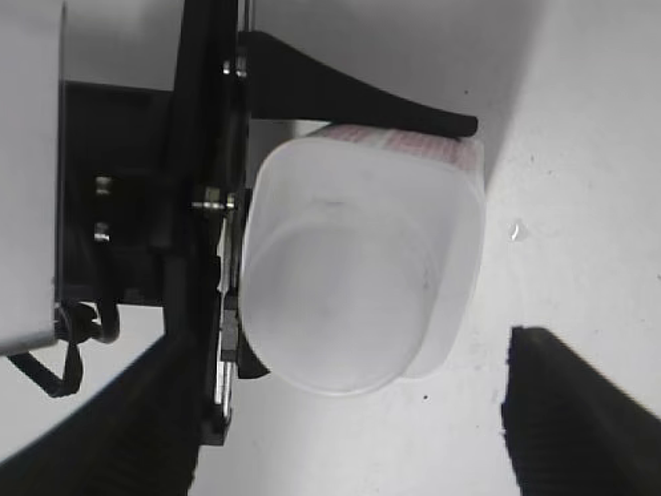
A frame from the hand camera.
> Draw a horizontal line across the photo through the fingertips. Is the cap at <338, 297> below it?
no
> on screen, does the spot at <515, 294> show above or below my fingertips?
above
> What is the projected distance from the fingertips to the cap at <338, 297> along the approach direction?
approximately 0.5in
